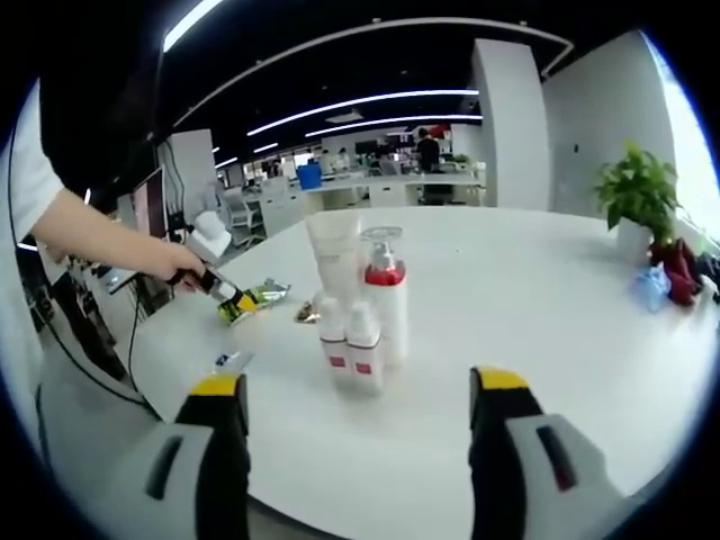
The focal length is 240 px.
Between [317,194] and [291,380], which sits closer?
[291,380]

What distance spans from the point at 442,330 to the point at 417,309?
0.210ft

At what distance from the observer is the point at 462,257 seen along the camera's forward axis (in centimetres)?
53.2

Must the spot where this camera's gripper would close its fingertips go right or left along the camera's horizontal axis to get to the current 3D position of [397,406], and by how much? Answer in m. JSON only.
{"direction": "right", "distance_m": 0.031}

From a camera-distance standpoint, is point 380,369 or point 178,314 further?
point 178,314

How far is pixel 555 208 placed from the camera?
214.3 cm

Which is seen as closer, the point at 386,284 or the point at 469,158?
the point at 386,284

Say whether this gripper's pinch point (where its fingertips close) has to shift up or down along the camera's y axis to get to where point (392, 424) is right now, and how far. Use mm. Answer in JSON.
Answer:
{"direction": "down", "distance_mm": 103}

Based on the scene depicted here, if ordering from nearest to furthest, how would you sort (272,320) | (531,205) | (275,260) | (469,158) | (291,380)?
1. (291,380)
2. (272,320)
3. (275,260)
4. (531,205)
5. (469,158)

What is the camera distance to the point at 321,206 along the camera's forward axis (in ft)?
9.924

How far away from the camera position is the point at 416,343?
304 millimetres

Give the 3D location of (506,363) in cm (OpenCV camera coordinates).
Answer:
(18.7, 12.0, 23.6)

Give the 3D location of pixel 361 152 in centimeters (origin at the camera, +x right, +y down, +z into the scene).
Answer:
(7.8, -250.8, 467.6)

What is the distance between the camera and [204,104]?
2.523 metres

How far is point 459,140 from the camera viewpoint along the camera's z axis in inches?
174.88

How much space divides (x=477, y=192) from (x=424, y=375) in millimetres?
3044

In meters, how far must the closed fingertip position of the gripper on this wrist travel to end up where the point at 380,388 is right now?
0.130

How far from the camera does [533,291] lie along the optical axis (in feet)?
1.162

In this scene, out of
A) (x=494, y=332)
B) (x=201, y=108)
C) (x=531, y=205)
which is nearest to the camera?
(x=494, y=332)

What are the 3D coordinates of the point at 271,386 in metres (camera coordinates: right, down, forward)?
(-0.110, 0.150, 0.259)

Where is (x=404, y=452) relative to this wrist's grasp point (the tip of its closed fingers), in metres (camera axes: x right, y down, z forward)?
(0.032, 0.116, 0.039)

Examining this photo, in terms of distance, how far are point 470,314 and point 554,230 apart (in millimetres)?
648

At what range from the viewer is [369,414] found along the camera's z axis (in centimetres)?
21.5

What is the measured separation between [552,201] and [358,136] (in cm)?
426.0

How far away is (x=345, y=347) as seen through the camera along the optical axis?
21.2cm

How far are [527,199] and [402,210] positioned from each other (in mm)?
2017

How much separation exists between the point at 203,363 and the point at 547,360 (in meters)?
0.503
